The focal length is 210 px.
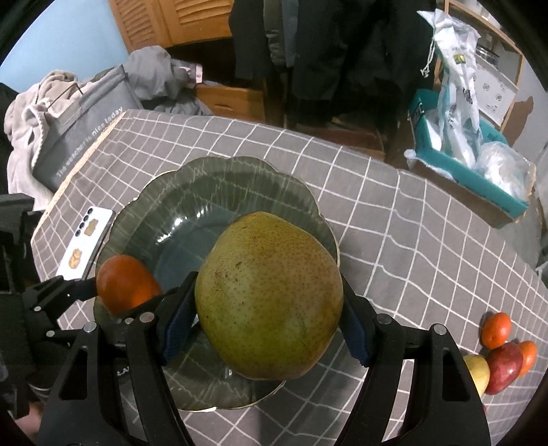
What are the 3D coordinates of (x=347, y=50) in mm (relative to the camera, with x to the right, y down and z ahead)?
(181, -376, 324)

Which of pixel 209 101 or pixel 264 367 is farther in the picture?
pixel 209 101

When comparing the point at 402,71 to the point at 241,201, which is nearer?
the point at 241,201

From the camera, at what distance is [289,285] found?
72 mm

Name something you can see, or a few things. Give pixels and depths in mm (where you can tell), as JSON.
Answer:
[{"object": "large green-yellow pear", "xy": [271, 295], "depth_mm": 70}, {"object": "grey checked cloth", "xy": [393, 213], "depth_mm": 190}, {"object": "teal box", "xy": [471, 174]}, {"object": "grey bag", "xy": [85, 119]}]

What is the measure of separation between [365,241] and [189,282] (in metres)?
0.160

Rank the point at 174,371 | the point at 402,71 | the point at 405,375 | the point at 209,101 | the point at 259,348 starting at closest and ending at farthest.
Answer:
the point at 259,348, the point at 405,375, the point at 174,371, the point at 402,71, the point at 209,101

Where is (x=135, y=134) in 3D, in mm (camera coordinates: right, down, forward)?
(-258, -175, 338)

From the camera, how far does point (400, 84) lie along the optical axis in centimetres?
32.3

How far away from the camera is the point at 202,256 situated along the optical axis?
0.220 m

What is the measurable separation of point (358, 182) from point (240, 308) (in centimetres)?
20.3

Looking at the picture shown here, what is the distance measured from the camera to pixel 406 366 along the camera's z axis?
12.9cm

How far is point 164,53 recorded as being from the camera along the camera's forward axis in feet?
1.658

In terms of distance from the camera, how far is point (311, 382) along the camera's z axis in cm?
12.7

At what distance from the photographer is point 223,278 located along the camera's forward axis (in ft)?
0.251

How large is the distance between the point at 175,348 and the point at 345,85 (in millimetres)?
600

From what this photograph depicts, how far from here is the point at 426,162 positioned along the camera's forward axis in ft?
0.980

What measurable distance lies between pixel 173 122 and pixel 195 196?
0.587ft
